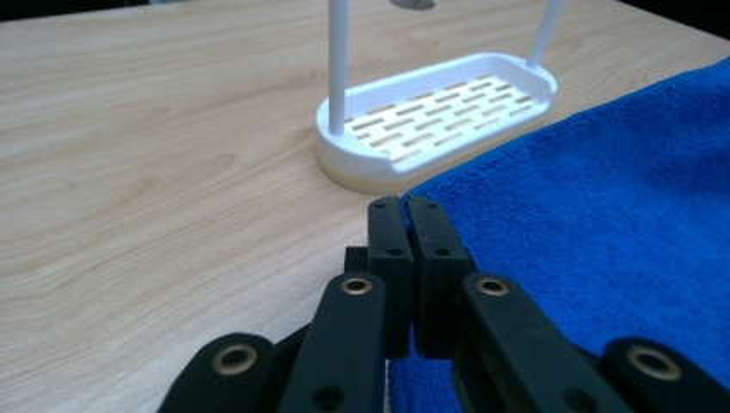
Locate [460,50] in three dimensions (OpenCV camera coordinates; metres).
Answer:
(0.083, -0.137, 0.325)

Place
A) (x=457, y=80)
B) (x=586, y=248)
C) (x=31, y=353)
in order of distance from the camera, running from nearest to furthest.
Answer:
(x=31, y=353)
(x=586, y=248)
(x=457, y=80)

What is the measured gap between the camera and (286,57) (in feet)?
0.962

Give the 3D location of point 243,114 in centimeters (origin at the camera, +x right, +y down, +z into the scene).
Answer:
(-7.8, -5.9, 23.7)

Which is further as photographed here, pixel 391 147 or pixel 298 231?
pixel 391 147

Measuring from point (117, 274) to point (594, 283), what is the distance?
20.8 cm

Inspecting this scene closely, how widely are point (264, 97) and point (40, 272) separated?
15.7cm

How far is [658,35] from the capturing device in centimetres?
38.9

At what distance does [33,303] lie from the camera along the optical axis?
0.474 ft

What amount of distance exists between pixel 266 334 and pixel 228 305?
0.068ft

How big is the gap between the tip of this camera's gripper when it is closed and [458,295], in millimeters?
42

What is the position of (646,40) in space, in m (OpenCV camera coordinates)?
(0.285, -0.169, 0.376)

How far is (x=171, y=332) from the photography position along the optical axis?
14.1 centimetres

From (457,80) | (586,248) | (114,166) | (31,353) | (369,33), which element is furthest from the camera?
(369,33)

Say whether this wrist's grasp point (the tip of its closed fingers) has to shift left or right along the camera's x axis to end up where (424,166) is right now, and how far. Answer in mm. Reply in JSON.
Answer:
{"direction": "right", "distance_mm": 21}

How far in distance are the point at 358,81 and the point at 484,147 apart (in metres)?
0.110

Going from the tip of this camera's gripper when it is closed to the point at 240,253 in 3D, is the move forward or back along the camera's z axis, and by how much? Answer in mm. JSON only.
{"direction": "forward", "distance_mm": 54}

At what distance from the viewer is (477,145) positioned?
0.214 m

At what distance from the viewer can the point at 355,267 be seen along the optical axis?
90 millimetres

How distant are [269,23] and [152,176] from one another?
20.7 centimetres

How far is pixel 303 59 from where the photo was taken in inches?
11.57

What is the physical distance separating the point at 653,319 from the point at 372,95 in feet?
0.593

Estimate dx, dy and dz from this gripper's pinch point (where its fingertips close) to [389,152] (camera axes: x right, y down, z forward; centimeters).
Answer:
(0.4, -3.7, 8.9)

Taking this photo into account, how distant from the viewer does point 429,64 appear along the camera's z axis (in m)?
0.305

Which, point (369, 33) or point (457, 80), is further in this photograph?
point (369, 33)

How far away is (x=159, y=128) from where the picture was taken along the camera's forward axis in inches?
8.74

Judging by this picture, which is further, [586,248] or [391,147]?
[391,147]
